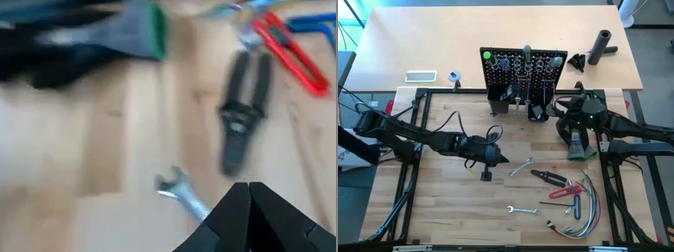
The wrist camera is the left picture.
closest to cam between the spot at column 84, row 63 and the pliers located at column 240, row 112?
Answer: pliers located at column 240, row 112
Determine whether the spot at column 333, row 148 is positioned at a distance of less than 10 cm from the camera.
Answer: no
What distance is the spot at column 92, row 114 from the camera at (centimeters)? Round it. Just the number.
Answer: 38
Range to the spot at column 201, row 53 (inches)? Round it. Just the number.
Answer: 16
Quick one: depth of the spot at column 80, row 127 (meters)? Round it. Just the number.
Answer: 0.38
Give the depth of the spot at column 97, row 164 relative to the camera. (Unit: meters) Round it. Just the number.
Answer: 0.34
